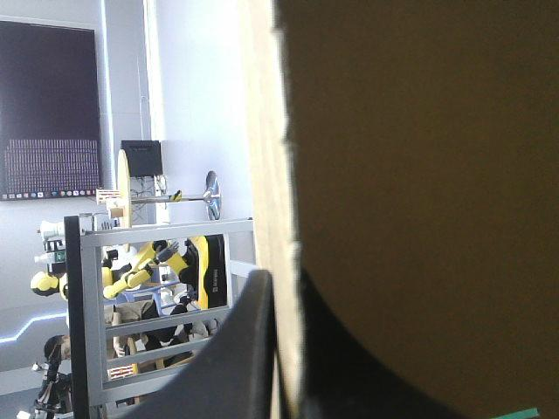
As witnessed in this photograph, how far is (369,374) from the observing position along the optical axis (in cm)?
6.9

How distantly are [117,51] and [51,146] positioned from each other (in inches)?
36.82

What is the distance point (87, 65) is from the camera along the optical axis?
358.0 cm

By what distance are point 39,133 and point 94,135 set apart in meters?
0.395

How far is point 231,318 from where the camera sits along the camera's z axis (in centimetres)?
9.0

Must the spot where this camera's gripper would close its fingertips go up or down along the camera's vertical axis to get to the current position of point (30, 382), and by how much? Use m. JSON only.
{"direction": "down", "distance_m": 1.461}

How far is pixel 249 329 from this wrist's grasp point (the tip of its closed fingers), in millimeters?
36

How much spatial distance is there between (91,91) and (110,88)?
0.161 m

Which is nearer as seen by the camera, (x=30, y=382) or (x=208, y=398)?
(x=208, y=398)

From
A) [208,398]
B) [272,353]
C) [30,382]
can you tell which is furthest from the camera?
[30,382]

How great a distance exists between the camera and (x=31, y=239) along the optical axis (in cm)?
340.5

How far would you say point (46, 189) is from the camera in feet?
11.302

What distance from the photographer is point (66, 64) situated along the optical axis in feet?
11.543

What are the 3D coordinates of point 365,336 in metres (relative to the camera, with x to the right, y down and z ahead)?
(0.024, 0.039, 0.115)

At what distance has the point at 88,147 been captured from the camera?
356.9 cm

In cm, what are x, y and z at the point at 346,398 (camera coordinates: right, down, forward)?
(1.0, 3.0, 6.2)

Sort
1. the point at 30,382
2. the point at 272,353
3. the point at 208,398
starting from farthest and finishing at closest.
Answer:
the point at 30,382
the point at 272,353
the point at 208,398

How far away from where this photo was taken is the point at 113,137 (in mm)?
3570

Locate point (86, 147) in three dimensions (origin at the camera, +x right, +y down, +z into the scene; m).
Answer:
(-1.555, -0.336, 3.563)

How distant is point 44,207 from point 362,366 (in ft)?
12.621

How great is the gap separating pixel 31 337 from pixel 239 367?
13.032 ft

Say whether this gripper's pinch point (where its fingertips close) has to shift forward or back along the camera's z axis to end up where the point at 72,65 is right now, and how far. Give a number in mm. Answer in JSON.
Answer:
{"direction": "forward", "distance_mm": 3416}

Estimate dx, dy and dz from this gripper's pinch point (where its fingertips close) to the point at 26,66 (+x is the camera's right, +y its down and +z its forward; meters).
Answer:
(-1.942, -0.978, 3.279)

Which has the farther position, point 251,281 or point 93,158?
point 93,158

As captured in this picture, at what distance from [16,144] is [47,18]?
3.351 feet

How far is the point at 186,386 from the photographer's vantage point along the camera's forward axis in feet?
0.218

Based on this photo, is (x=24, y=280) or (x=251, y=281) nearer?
(x=251, y=281)
